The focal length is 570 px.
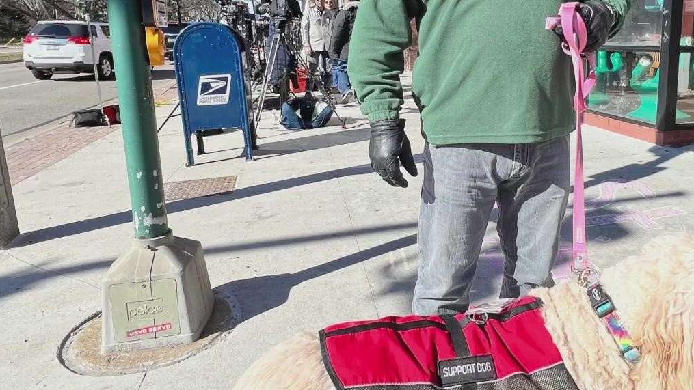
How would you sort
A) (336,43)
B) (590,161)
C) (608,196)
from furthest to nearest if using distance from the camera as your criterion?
1. (336,43)
2. (590,161)
3. (608,196)

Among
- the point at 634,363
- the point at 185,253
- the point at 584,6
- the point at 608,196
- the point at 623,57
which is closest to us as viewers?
the point at 634,363

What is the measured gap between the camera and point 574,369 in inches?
56.8

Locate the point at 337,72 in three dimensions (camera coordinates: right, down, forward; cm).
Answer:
(-12, -223, 1037)

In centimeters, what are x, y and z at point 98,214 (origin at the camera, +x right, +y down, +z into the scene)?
(-194, 14, 509)

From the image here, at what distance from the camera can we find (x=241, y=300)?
336 centimetres

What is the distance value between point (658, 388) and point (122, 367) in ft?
7.67

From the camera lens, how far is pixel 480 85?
77.7 inches

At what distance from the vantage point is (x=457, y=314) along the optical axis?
1.84 m

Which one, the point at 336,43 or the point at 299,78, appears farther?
the point at 299,78

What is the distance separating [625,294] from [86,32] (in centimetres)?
2118

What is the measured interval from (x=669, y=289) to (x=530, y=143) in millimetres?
771

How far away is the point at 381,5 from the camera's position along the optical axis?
2092mm

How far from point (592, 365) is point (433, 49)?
122 cm

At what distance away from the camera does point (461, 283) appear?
2.21 metres

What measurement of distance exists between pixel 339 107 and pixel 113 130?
3654 millimetres

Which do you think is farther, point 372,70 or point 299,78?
point 299,78

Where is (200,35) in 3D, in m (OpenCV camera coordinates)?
(-1.54, -1.76, 6.56)

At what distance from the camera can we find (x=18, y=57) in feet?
119

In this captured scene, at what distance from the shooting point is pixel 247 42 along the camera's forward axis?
1008 centimetres

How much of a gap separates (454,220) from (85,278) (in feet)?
8.60

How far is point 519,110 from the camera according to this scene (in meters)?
1.96

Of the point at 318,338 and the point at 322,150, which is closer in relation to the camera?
the point at 318,338
